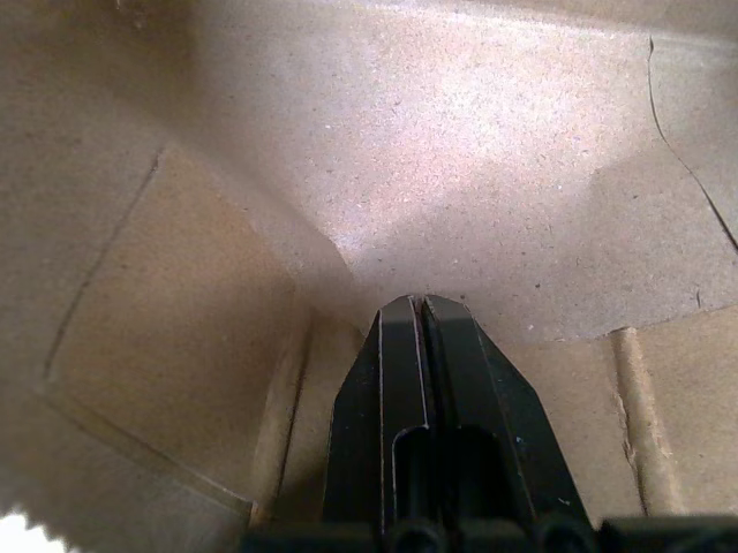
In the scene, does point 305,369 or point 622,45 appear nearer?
point 305,369

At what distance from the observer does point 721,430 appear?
0.09 metres

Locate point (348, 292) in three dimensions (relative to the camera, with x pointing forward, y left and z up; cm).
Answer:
(10.3, 0.3, -0.4)

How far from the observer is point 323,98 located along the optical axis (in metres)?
0.11

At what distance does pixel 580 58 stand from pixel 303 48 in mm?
75

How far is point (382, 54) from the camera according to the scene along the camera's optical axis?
11.5cm

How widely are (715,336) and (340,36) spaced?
11.3cm

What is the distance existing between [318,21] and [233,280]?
0.07m

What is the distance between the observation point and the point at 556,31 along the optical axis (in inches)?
4.80

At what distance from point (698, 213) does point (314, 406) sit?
105 mm

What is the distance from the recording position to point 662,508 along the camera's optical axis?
0.08 metres

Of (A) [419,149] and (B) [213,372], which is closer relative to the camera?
(B) [213,372]

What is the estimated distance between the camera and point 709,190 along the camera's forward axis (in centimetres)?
11.5

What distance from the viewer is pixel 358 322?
10.2 centimetres

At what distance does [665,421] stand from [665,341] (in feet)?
0.06

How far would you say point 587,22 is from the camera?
4.83 inches

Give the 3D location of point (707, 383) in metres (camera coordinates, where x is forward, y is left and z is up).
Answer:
(0.095, -0.073, -0.023)

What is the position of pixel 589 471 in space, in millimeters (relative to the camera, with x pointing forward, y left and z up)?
(90, -45, -39)

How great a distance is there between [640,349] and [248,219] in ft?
0.29

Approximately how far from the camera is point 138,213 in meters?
0.08

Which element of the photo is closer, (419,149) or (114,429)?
(114,429)
